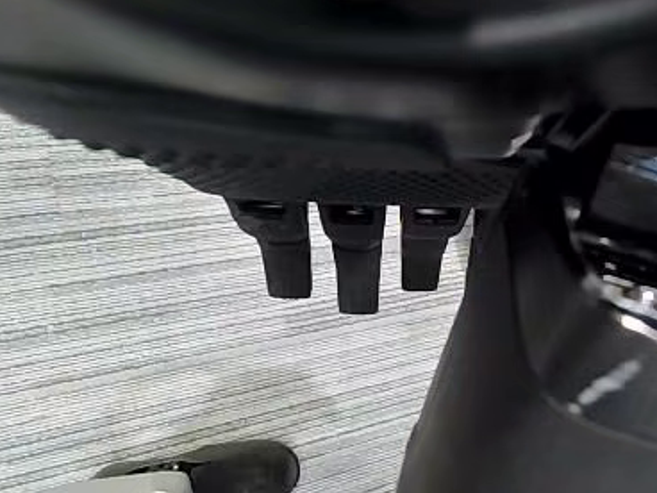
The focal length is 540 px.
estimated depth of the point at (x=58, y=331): 621 millimetres
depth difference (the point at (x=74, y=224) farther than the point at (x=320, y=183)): 565 millimetres
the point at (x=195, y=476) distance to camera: 548 millimetres
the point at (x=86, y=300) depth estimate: 635 millimetres
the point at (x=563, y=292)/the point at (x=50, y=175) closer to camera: The point at (x=563, y=292)
